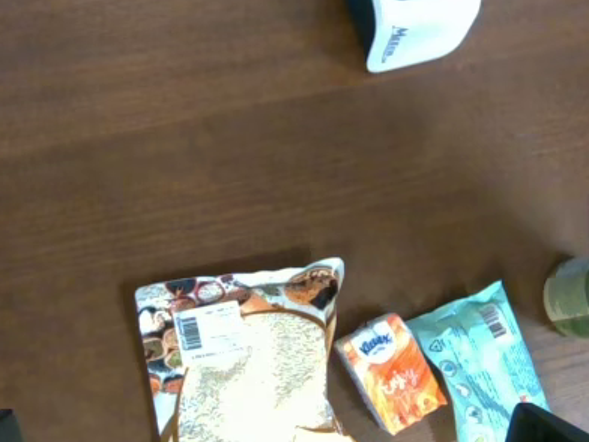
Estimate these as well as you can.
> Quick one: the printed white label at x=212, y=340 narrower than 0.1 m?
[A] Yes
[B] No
[A]
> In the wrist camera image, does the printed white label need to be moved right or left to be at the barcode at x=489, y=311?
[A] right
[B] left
[A]
